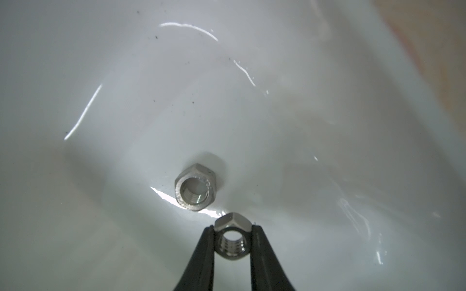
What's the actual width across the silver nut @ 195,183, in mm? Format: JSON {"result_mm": 25}
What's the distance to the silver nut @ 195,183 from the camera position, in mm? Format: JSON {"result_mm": 110}
